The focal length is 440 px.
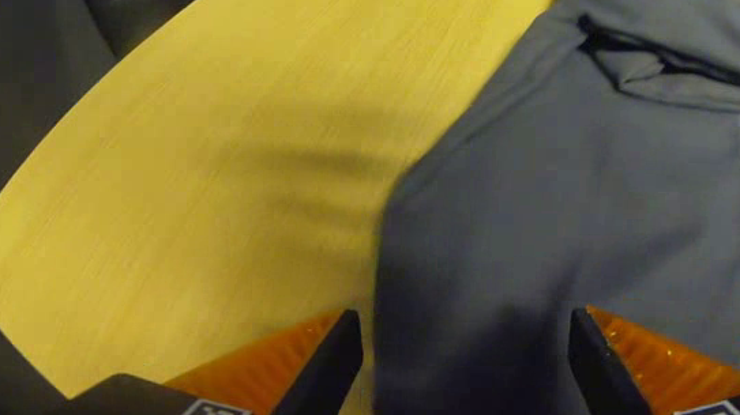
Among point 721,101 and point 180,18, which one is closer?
point 721,101

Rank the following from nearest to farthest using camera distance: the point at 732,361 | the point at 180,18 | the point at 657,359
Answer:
the point at 657,359 → the point at 732,361 → the point at 180,18

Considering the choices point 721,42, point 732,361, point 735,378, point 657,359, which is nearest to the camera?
point 735,378

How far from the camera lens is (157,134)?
296mm

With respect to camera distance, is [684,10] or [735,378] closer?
[735,378]

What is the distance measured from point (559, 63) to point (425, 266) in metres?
0.189

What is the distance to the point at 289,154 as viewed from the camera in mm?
266

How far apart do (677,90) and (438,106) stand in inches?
6.74

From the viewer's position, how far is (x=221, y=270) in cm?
22.9

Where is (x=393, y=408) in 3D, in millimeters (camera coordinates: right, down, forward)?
(5, 103, 177)

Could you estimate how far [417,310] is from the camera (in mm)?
201

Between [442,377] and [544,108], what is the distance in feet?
0.632

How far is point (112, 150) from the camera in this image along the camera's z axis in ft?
0.967

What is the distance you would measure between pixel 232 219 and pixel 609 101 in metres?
0.253

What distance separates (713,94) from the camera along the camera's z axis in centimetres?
22.3

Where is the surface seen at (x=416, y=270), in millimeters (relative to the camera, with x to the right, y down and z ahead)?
(21, 35, 211)

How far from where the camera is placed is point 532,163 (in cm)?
23.3

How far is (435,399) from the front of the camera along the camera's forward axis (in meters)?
0.176

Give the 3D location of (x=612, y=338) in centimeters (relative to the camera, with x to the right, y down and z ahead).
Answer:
(7.3, 5.2, 11.9)

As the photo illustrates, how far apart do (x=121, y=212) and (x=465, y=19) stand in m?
0.314

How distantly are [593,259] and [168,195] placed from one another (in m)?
0.252

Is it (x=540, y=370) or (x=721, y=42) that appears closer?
(x=540, y=370)

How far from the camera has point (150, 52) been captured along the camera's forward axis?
36.8cm
